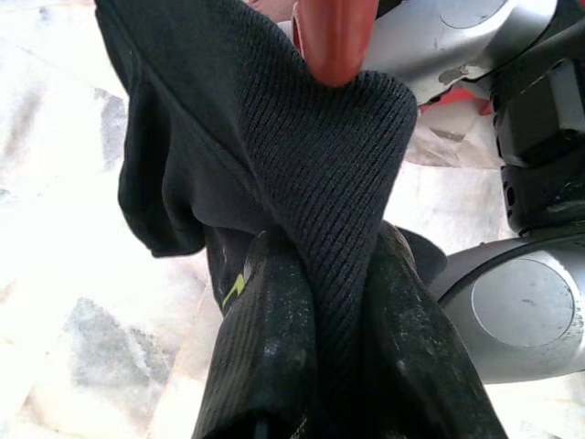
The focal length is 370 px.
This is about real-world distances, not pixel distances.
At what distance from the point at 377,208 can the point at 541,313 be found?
0.20 m

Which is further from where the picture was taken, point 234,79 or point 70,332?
point 70,332

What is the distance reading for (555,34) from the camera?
212 millimetres

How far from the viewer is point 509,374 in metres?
0.23

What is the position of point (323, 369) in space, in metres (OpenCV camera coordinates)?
(0.004, 0.025, 0.061)

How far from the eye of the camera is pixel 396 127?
6.5 cm

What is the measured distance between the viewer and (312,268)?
2.49 inches

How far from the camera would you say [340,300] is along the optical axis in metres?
0.06

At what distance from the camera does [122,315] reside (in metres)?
0.80

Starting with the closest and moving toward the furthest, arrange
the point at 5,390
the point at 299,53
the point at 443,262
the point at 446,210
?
the point at 299,53
the point at 443,262
the point at 5,390
the point at 446,210

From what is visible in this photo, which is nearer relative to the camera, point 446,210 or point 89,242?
point 89,242

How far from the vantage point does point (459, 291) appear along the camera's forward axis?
0.21 metres

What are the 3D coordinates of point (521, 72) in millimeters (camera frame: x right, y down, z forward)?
(138, -90, 225)

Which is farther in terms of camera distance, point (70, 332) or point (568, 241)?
point (70, 332)

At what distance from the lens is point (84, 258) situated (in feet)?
2.68

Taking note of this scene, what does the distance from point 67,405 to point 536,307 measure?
2.842 feet

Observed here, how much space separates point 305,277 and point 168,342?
0.82m

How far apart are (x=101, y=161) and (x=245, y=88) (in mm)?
927

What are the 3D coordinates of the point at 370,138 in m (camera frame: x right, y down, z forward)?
(0.013, -0.014, 0.065)

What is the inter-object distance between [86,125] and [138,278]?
398mm

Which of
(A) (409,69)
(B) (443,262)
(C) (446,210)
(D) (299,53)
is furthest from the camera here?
(C) (446,210)

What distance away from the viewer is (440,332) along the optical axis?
5.6 cm

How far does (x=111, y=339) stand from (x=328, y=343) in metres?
0.86
